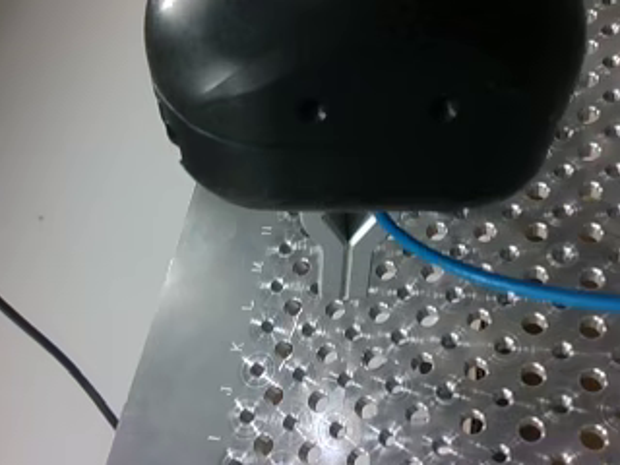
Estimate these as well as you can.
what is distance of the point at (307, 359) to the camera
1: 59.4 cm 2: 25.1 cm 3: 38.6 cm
2
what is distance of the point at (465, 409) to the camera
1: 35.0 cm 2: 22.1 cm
2
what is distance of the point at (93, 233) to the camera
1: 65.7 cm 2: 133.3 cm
2
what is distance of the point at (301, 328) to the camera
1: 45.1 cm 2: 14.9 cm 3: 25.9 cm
3
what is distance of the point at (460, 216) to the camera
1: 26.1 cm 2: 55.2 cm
1
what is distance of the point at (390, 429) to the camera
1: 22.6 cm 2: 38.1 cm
1
